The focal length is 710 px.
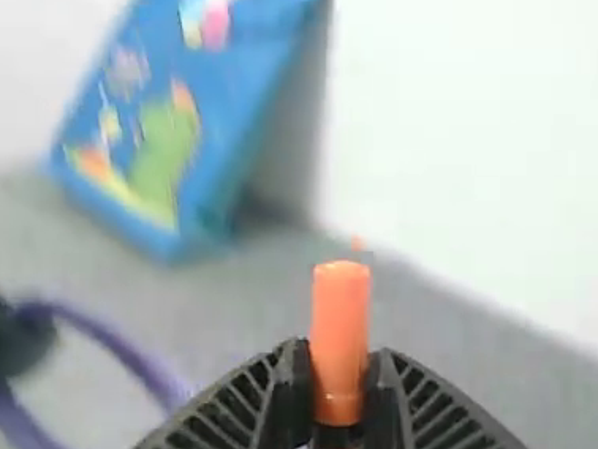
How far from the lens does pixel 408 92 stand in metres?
0.60

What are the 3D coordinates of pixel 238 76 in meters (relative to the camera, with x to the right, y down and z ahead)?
(-0.053, -0.130, 0.640)

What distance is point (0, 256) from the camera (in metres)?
0.61

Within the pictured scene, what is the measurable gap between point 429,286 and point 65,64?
60.0cm

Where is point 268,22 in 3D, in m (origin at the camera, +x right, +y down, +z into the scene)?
(-0.027, -0.179, 0.643)

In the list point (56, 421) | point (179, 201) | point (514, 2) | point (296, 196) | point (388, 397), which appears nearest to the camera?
point (388, 397)

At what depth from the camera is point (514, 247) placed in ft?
1.85

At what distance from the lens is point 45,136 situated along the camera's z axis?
1.04 m

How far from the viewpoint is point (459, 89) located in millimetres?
567

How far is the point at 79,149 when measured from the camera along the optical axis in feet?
2.35

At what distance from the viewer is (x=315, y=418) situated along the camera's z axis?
127 mm

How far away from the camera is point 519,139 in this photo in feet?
1.78

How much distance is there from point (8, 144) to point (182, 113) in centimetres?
56.4

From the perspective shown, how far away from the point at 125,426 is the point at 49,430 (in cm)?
4.2

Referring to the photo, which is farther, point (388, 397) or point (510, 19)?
point (510, 19)

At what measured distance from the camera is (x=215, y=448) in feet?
0.33

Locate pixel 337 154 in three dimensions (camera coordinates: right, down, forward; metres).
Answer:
(0.036, -0.066, 0.669)

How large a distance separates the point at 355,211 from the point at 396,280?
89 millimetres

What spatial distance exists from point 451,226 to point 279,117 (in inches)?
8.35

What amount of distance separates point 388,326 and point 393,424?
44.0cm

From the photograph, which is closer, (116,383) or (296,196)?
(116,383)

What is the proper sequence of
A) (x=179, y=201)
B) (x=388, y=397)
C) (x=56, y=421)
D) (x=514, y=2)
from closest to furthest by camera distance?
(x=388, y=397) → (x=56, y=421) → (x=514, y=2) → (x=179, y=201)

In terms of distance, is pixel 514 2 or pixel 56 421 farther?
pixel 514 2
